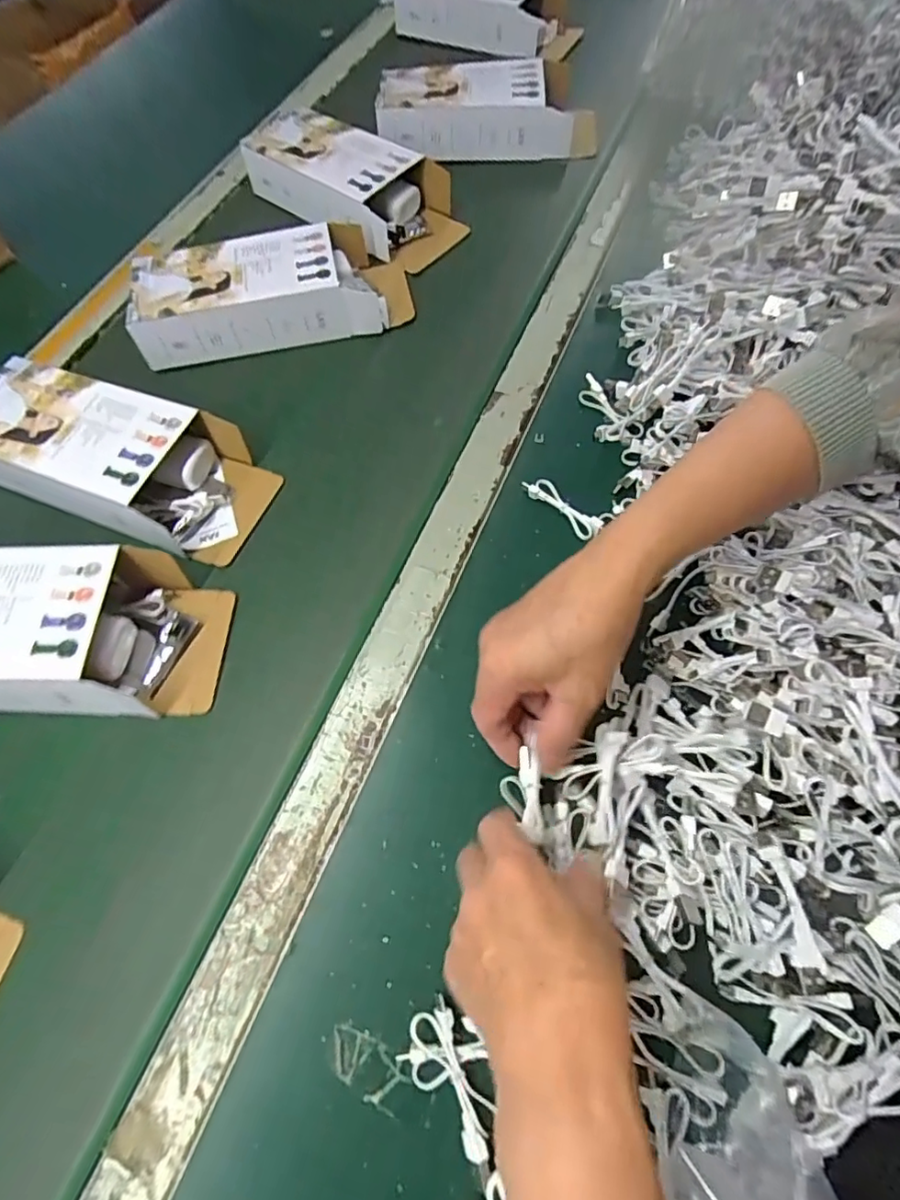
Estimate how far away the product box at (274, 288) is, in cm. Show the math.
Opposite edges: (127, 332), (376, 290)
Real size ≈ 24.3 cm
Apparent size = √((376 − 127)² + (332 − 290)²) = 253 px
Focal length ≈ 580 px
Depth = focal length × real size / apparent size = 580 × 24.3 / 253 = 55.7 cm
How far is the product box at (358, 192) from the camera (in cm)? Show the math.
Opposite edges: (255, 131), (462, 240)
Real size ≈ 25.4 cm
Apparent size = √((462 − 255)² + (240 − 131)²) = 234 px
Depth = focal length × real size / apparent size = 580 × 25.4 / 234 = 63.0 cm
